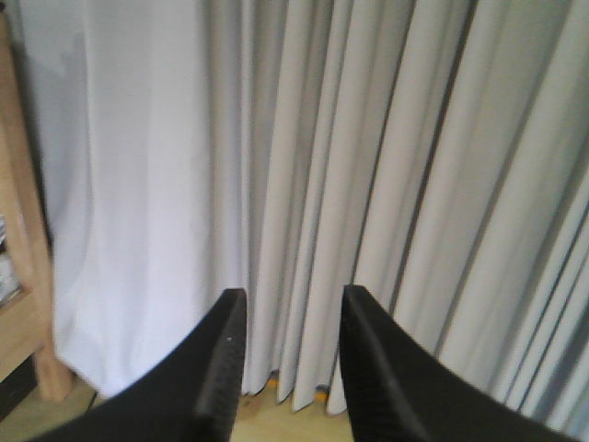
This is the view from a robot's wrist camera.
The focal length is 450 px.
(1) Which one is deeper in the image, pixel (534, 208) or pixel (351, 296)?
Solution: pixel (534, 208)
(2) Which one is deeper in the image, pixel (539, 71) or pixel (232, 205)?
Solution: pixel (232, 205)
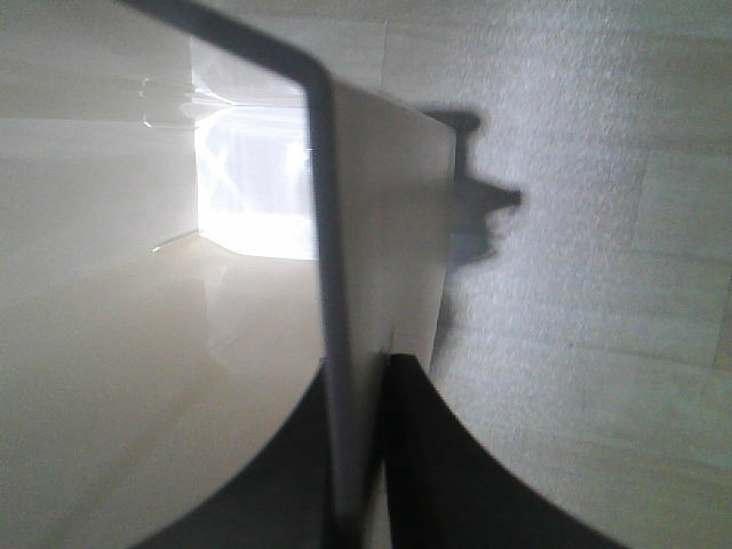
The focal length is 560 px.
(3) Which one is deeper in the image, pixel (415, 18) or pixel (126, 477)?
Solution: pixel (415, 18)
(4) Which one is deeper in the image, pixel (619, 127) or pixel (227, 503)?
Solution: pixel (619, 127)
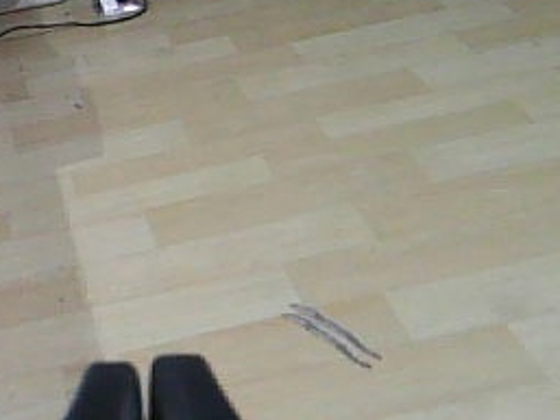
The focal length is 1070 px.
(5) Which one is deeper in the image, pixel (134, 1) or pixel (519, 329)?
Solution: pixel (134, 1)
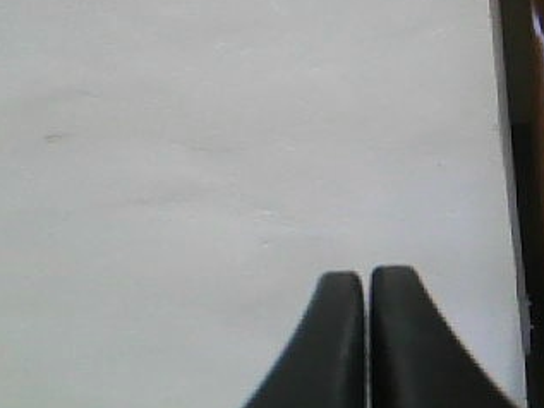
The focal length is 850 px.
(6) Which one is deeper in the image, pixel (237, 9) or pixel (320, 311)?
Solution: pixel (237, 9)
